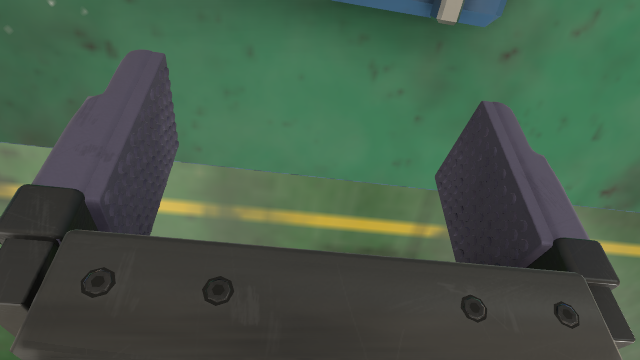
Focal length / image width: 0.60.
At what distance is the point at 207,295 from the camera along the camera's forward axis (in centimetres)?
6.0

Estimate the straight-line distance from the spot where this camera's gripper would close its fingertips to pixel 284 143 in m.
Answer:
0.182

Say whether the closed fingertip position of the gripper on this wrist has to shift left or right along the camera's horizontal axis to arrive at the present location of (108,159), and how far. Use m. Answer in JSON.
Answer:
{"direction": "left", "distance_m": 0.045}

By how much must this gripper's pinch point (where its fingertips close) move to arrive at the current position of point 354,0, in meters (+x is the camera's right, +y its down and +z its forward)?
(0.020, -0.086, 0.099)

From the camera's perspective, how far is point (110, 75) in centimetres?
27.4

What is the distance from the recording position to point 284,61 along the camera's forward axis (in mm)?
277

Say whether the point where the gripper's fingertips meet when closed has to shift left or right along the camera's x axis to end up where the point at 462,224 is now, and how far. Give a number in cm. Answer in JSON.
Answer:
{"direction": "right", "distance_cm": 4.5}

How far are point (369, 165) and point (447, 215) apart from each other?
190 mm

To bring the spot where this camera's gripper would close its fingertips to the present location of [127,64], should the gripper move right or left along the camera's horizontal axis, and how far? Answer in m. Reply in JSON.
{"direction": "left", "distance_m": 0.051}

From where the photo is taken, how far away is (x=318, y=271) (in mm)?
67

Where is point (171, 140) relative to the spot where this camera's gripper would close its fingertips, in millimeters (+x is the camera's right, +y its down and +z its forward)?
(-48, 6, -5)

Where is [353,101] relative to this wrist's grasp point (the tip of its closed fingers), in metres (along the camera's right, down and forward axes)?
(0.025, -0.041, 0.166)

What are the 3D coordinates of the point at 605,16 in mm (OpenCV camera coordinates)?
(202, -116, 276)

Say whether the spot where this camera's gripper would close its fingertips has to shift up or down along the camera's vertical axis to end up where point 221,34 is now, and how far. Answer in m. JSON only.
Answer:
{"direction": "up", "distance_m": 0.080}

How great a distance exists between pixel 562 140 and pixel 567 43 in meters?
0.081

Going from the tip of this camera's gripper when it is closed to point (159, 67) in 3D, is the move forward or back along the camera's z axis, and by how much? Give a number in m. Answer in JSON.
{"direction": "back", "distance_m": 0.025}

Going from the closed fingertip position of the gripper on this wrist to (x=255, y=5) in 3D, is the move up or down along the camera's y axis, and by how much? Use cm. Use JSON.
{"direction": "up", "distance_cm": 9.6}

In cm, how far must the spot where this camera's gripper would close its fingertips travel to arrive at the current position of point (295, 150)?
18.4

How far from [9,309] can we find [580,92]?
0.361 meters

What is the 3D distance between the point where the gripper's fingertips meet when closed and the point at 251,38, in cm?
16.6
